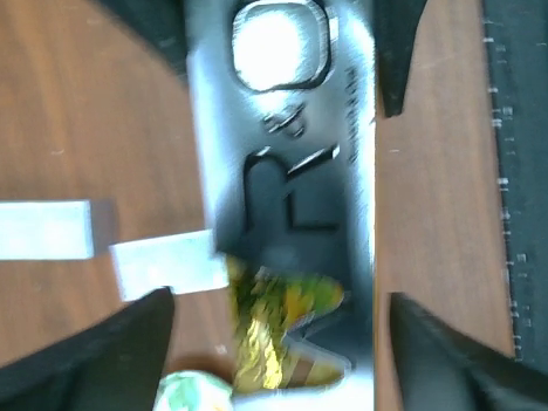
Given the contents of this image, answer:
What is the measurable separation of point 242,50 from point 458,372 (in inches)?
3.29

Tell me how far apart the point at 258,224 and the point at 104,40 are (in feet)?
1.008

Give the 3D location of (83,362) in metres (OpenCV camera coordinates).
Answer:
(-0.035, 0.029, 0.086)

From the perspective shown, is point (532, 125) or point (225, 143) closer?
point (225, 143)

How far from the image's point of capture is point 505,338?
0.328m

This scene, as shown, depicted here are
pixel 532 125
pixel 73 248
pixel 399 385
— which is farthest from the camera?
pixel 73 248

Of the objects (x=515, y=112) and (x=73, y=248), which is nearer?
(x=515, y=112)

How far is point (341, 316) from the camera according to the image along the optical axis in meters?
0.118

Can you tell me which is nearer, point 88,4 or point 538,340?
point 538,340

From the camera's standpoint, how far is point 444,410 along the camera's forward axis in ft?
0.250

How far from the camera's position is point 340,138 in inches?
4.36

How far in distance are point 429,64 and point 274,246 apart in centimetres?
25.6

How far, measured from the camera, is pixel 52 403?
0.227ft

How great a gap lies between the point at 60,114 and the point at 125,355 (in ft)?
1.082

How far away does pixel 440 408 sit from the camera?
7.8cm

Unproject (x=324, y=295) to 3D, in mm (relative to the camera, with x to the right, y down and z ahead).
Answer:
(13, 24, 119)

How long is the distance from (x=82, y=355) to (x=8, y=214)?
12.15 inches

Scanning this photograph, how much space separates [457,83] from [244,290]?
0.869 ft

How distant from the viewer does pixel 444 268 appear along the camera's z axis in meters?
0.332

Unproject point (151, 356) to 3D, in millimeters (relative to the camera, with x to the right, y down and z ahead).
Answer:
(-30, 38, 114)

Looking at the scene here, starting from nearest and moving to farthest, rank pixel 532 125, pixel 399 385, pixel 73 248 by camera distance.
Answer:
1. pixel 399 385
2. pixel 532 125
3. pixel 73 248

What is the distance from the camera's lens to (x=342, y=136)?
4.35 inches

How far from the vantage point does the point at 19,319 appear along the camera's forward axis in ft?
1.325
